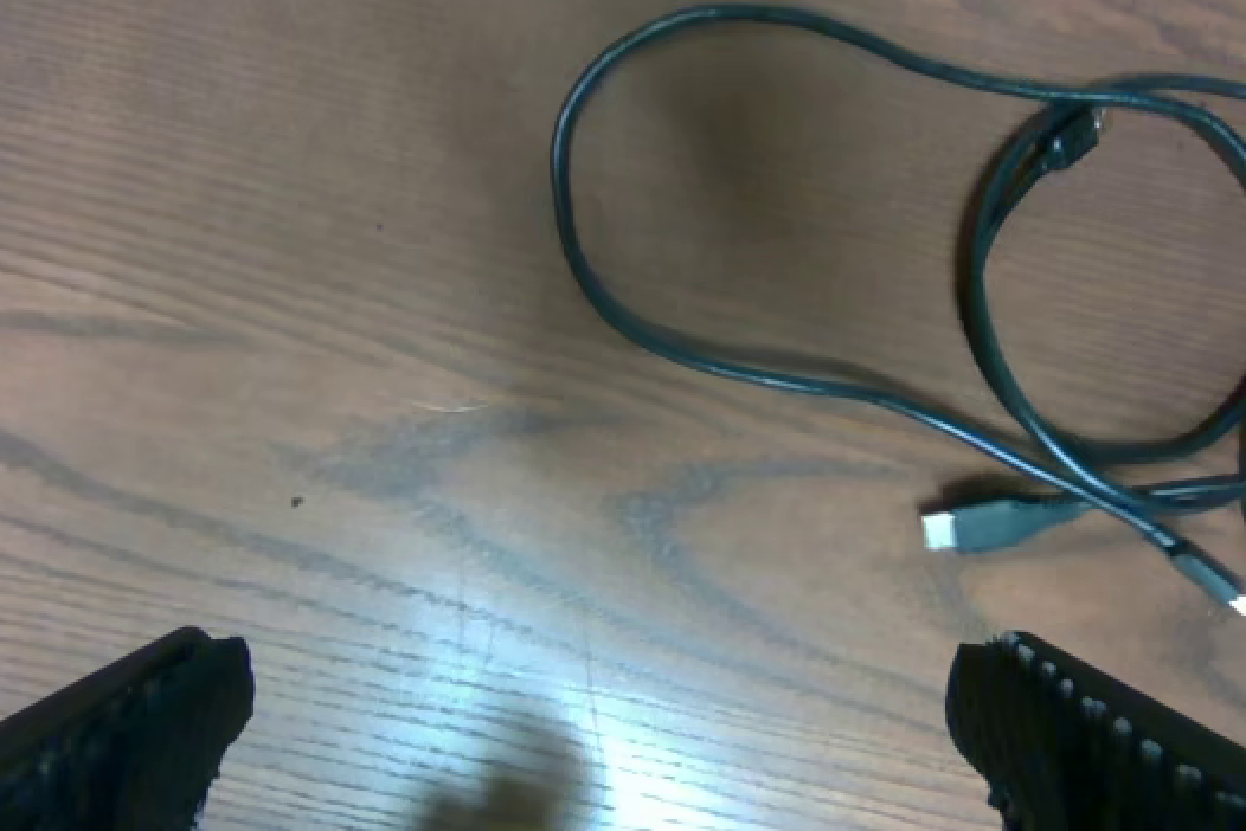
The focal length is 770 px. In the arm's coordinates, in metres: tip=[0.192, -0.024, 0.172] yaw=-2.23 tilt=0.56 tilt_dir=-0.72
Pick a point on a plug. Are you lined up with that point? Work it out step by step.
Plug: pixel (977, 524)
Spot straight below the gripper: (582, 550)
Gap right in the image ≈ 0.144 m
Gap up in the image ≈ 0.010 m
Image right, in the arm's axes = (cos(yaw), sin(yaw)) = (cos(-2.23), sin(-2.23)) = (-0.612, -0.790)
Image up, in the arm's axes = (-sin(yaw), cos(yaw)) = (0.790, -0.612)
Move = gap right × image right + gap up × image up = 0.144 × (-0.612, -0.790) + 0.010 × (0.790, -0.612) = (-0.080, -0.120) m
New position = tip + move = (0.192, -0.024) + (-0.080, -0.120) = (0.112, -0.144) m
Length of the move = √((-0.080)² + (-0.120)²) = 0.144 m
Lined up (within 0.02 m)? 0.144 ≥ 0.02, so no
